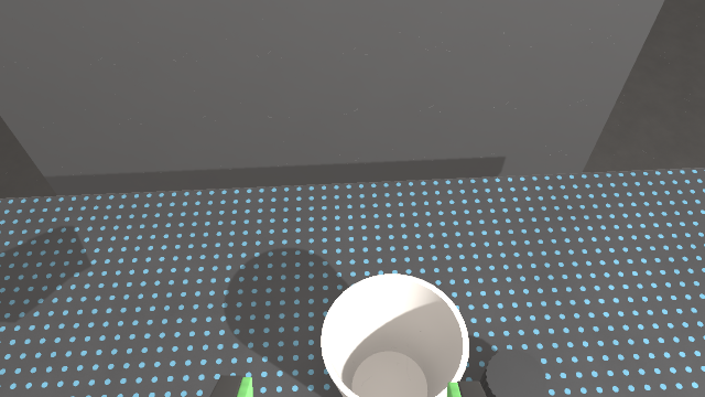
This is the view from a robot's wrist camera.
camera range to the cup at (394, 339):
34 cm.
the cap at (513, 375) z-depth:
32 cm.
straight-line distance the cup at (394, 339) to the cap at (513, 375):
7 cm.
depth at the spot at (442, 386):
30 cm.
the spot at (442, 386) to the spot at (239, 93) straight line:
45 cm.
